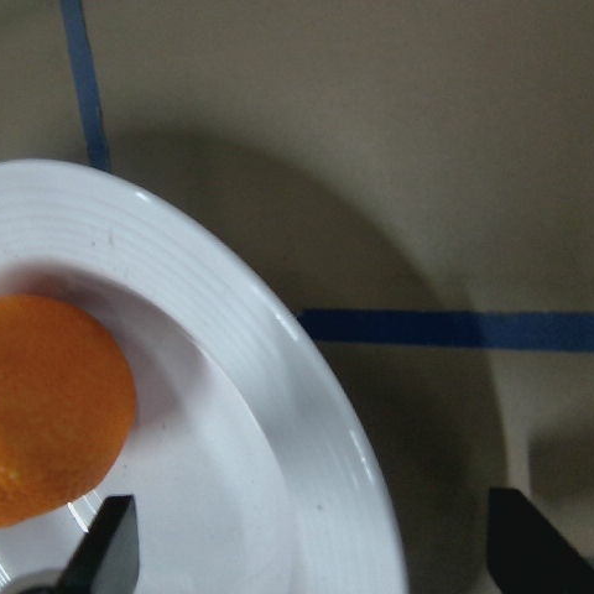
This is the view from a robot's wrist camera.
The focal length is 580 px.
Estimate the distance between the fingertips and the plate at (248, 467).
28 millimetres
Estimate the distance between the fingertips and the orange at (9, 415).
84 millimetres
